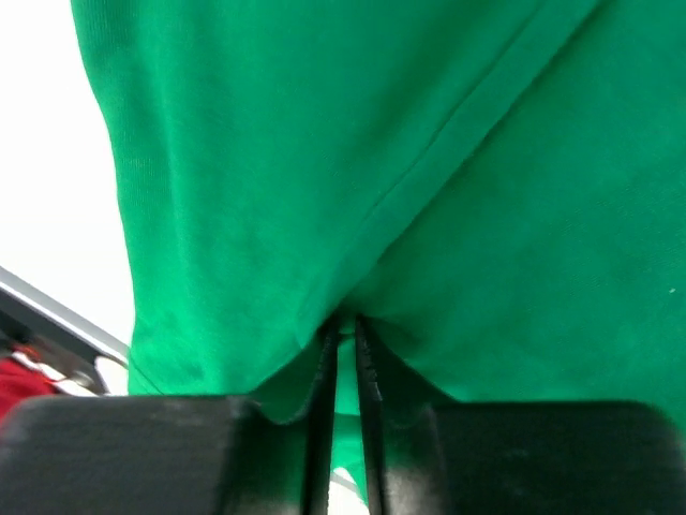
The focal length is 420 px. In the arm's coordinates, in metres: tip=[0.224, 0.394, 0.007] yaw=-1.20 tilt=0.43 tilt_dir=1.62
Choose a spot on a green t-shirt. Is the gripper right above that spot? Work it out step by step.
Green t-shirt: pixel (456, 172)
Going straight down, the gripper lands at: (347, 315)
Offset right in the image ~ 0.028 m
Offset up in the image ~ 0.064 m
Image right, in the arm's axes = (cos(yaw), sin(yaw)) = (cos(-1.20), sin(-1.20)) = (0.362, -0.932)
Image up, in the arm's axes = (-sin(yaw), cos(yaw)) = (0.932, 0.362)
Move = offset right * image right + offset up * image up = 0.028 * (0.362, -0.932) + 0.064 * (0.932, 0.362) = (0.070, -0.003) m
New position = tip + move = (0.224, 0.394) + (0.070, -0.003) = (0.294, 0.391) m
Length of the move = sqrt(0.070**2 + (-0.003)**2) = 0.070 m
Lined up (within 0.02 m)? 0.070 >= 0.02, so no
